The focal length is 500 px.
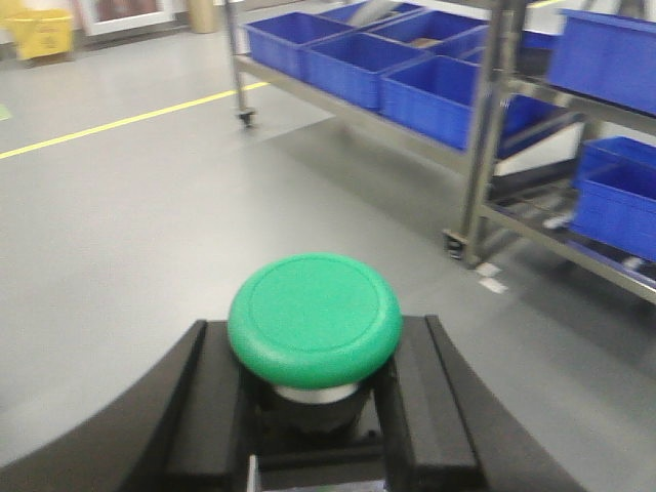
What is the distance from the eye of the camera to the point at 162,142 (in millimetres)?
2537

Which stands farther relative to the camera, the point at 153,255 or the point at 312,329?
the point at 153,255

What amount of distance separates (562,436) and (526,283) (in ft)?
1.779

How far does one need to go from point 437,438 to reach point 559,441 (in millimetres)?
1354

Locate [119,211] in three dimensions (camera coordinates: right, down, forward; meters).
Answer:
(-0.784, -0.050, 2.028)

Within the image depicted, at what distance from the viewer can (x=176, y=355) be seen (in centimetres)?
10.2

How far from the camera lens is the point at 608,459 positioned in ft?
3.848

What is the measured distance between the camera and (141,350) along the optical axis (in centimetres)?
144.2

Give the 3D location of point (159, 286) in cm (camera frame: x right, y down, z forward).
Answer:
(-51.2, 20.5, 166.1)

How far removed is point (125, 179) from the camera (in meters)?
2.233

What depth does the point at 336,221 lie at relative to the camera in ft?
6.396

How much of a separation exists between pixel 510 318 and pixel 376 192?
2.615 feet

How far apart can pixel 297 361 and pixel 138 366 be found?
1.437 meters

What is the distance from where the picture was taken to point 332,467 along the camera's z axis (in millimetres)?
131

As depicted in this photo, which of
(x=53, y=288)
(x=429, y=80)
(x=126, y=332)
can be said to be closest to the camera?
(x=126, y=332)

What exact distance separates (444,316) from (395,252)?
32.9 centimetres

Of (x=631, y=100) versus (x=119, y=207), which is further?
(x=119, y=207)

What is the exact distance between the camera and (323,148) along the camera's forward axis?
246.4cm

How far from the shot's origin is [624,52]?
1.087 meters

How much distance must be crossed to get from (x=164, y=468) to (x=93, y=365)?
1.491m

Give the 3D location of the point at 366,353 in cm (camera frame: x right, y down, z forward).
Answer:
(1.0, 2.4, 9.5)

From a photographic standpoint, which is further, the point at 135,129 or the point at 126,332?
the point at 135,129

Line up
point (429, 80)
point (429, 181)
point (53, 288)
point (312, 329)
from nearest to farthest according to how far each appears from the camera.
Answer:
point (312, 329)
point (53, 288)
point (429, 80)
point (429, 181)
